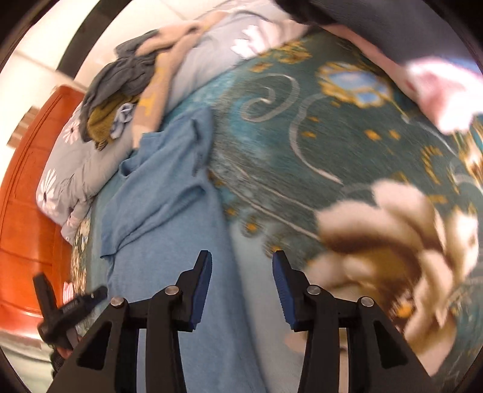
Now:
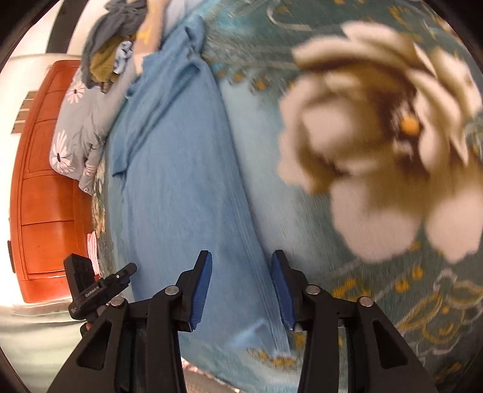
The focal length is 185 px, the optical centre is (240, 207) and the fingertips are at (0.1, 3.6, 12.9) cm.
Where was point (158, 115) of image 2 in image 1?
[155, 224]
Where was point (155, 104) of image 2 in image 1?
[153, 210]
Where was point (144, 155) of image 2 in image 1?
[137, 255]
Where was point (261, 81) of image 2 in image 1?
[278, 245]
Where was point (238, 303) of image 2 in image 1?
out of view
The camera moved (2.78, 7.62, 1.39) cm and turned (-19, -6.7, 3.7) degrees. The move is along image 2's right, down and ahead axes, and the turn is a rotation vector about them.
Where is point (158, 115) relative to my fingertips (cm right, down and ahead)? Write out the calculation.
Same point in image 1: (155, 224)
Lens distortion: too large to triangulate
Depth by eye ~ 21.4 cm
Right of the camera ~ -11.3 cm
Down from the camera ~ -12.7 cm
From the fingertips = (right, down, depth) - fingertips = (-11.3, -12.7, 21.4) - (0.1, 3.6, 12.9) = (-11.4, -16.3, 8.5) cm
Between the fingers? no
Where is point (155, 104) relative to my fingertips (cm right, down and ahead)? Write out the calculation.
Same point in image 1: (153, 210)
Lens distortion: too large to triangulate
Depth by eye ~ 21.6 cm
Right of the camera ~ -12.3 cm
Down from the camera ~ -14.8 cm
From the fingertips = (right, down, depth) - fingertips = (-12.3, -14.8, 21.6) - (0.1, 3.6, 12.9) = (-12.4, -18.4, 8.7) cm
Between the fingers? no
